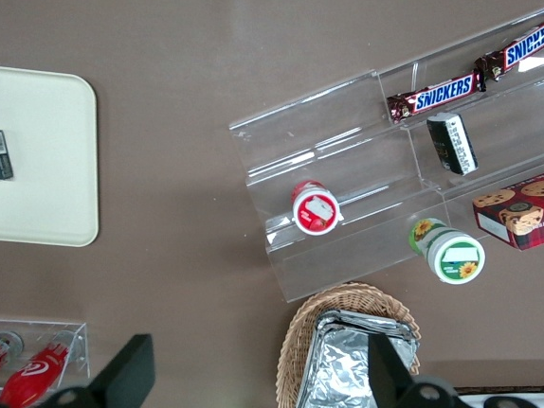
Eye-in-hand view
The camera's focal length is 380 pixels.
1. Which is closest to the camera between point (351, 53) and point (413, 310)?
point (351, 53)
2. farther from camera: point (432, 213) or point (95, 248)?
point (95, 248)
3. camera to point (486, 325) distance pls
(in millimetres)
623
4. From where this photo was taken, how far away is point (269, 54) (millimetres)?
530
5. Is it more than 1000 mm from the camera to point (509, 254)?
nope
6. Using depth, how far is point (432, 213) from point (509, 254) (millimetres)?
224
